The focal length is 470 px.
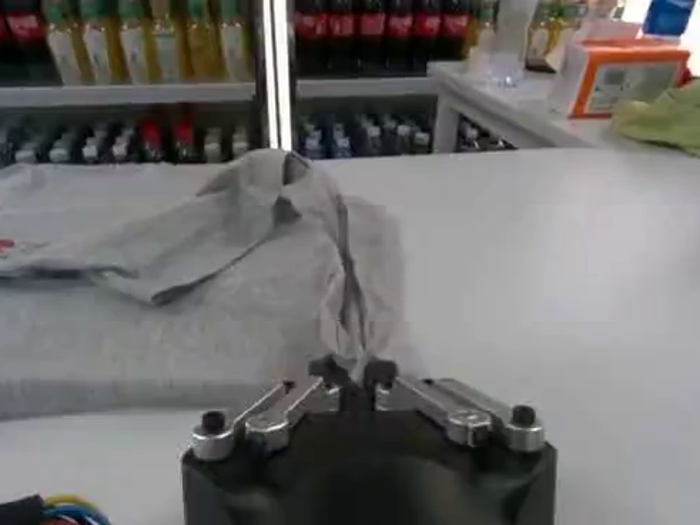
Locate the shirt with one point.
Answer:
(137,286)

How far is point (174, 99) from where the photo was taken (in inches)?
41.35

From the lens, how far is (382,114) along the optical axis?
1229 millimetres

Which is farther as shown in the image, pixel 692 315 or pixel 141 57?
pixel 141 57

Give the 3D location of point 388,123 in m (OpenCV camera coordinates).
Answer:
(0.097, -0.351, 1.201)

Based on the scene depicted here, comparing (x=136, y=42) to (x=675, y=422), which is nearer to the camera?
(x=675, y=422)

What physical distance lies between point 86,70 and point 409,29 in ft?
2.41

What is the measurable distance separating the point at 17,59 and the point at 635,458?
1256 mm

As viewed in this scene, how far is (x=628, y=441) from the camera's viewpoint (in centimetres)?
18.7

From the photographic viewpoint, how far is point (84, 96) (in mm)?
1014

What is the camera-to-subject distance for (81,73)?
3.351 ft

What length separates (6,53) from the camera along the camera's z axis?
983mm

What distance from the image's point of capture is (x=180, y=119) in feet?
3.70

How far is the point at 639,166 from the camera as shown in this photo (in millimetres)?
465

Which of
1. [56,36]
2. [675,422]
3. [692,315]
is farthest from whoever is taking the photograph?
[56,36]

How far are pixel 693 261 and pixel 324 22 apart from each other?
98.3 centimetres

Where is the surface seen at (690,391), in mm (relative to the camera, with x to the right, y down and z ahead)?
(152, 57, 209)

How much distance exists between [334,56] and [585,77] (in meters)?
0.65
